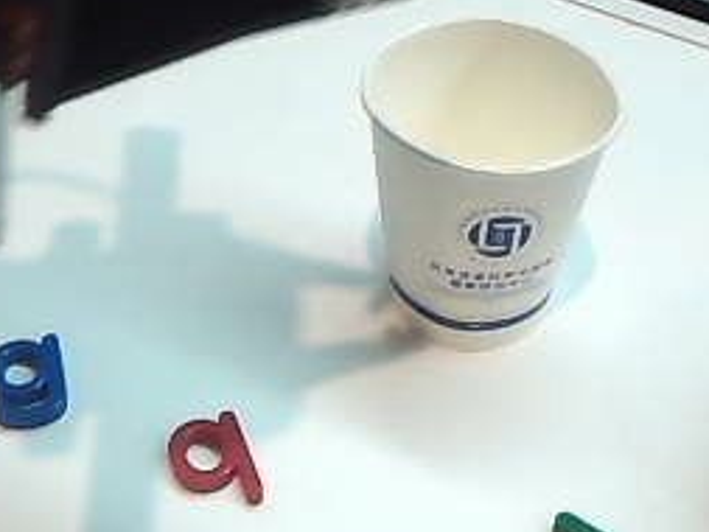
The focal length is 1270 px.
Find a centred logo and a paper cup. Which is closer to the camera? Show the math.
Centred logo: at (494, 233), depth: about 36.5 cm
Paper cup: at (494, 113), depth: about 40.4 cm
Comparison: 36.5 < 40.4
Closer to the camera: centred logo
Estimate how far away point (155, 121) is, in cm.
48.2
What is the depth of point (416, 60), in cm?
38.5
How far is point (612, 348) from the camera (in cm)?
41.2
